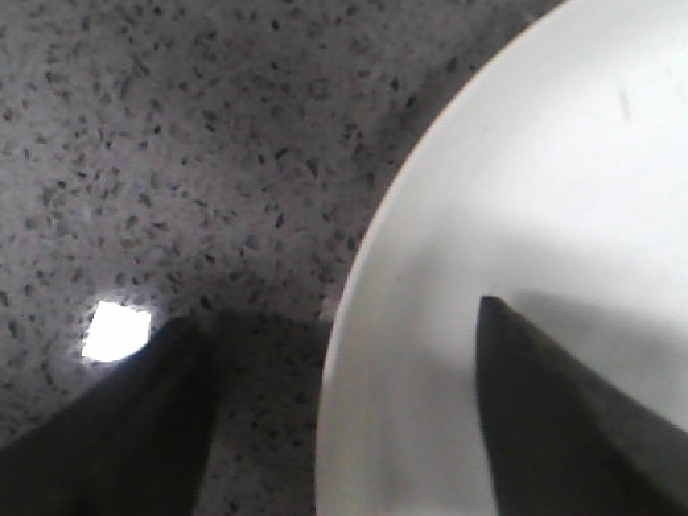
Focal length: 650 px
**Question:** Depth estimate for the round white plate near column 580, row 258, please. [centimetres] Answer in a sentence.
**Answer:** It's 13.0 cm away.

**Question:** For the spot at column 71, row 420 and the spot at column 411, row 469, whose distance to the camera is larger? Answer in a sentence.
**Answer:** I think the spot at column 411, row 469.

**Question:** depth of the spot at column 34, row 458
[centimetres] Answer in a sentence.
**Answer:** It's about 7.5 cm away.

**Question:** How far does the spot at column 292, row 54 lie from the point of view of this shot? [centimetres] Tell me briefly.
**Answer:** Close to 12.6 cm.

